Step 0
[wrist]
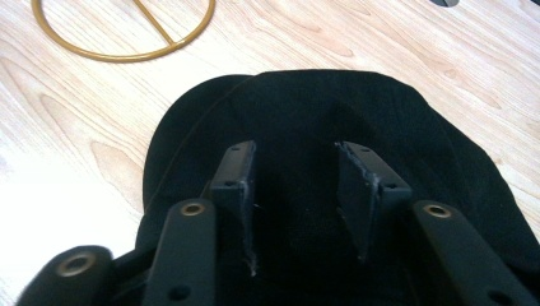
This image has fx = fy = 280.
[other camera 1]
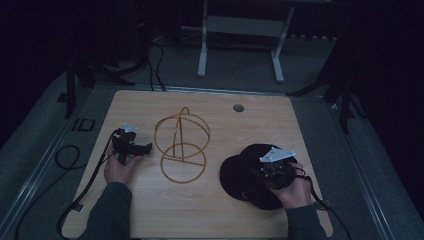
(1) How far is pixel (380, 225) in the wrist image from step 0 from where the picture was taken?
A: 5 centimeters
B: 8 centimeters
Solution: B
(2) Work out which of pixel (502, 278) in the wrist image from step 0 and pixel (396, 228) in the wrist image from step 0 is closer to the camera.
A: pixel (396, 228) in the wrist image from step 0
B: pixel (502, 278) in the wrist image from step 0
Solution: B
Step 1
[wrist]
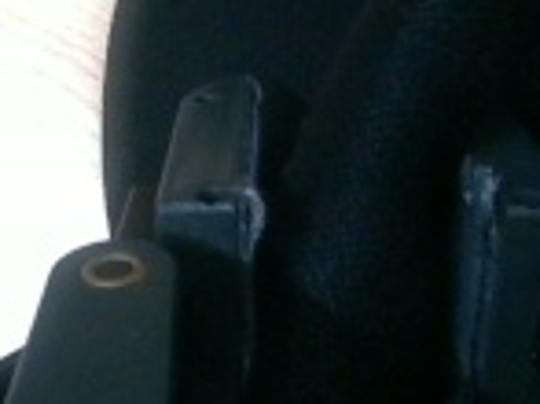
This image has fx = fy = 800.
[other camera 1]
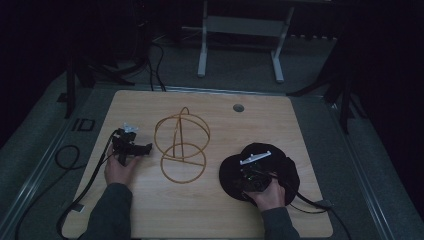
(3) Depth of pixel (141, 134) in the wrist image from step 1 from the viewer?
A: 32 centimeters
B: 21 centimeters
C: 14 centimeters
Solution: C
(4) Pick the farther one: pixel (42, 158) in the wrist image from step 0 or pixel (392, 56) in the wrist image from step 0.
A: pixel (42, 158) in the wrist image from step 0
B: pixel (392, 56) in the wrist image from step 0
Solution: B
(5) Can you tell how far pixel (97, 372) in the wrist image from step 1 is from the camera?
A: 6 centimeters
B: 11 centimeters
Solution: A
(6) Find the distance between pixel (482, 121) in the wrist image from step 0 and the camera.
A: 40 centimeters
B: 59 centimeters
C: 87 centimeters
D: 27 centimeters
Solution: D
